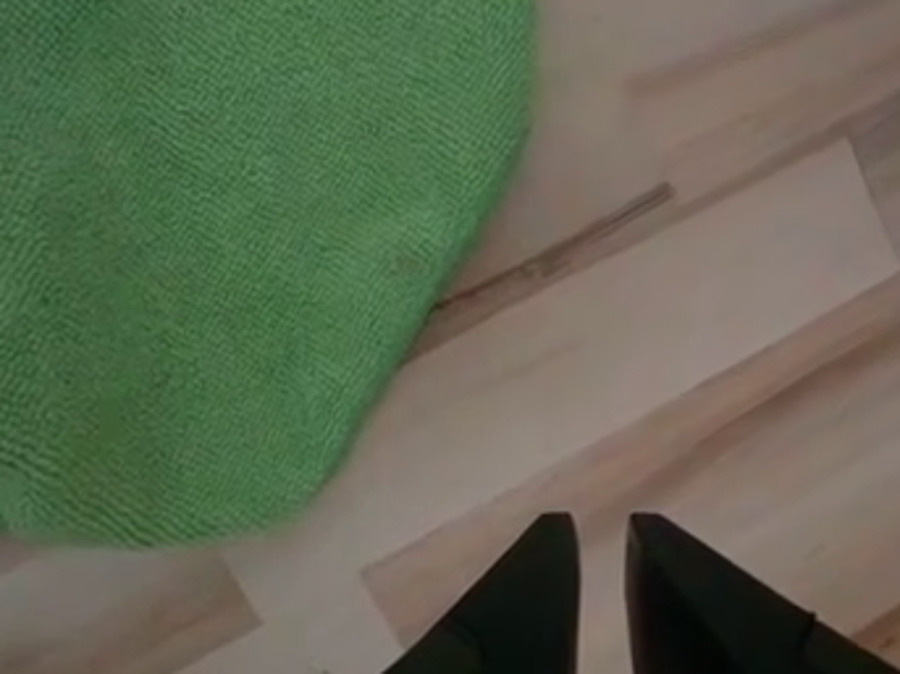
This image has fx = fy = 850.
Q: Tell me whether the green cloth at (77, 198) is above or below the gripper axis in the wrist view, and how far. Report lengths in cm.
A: You need 3.7 centimetres up.
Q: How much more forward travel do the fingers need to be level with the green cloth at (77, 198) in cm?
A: Approximately 9.4 centimetres.
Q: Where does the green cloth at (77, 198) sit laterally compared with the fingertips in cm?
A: Maybe 11.0 centimetres left.
